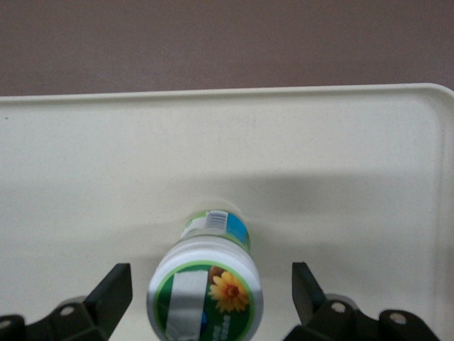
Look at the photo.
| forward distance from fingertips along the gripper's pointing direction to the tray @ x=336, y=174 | 5 centimeters |
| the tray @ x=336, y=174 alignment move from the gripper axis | Right by 9 centimeters, then up by 4 centimeters |
